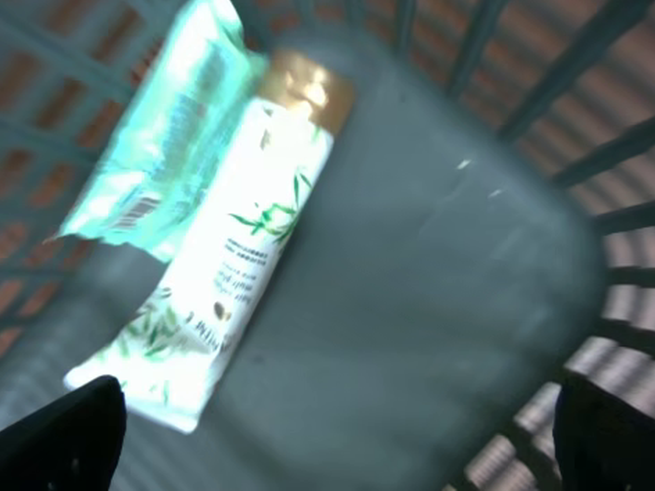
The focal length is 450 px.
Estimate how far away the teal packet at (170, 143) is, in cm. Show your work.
True size ≈ 12.5 cm
Edges: (116, 243), (239, 20)
Apparent size = √((239 - 116)² + (243 - 20)²) = 255 px
Distance from the camera = focal length × true size / apparent size = 450 × 12.5 / 255 = 22.1 cm
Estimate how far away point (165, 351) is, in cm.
22.5
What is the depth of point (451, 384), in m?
0.25
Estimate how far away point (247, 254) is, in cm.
22.2
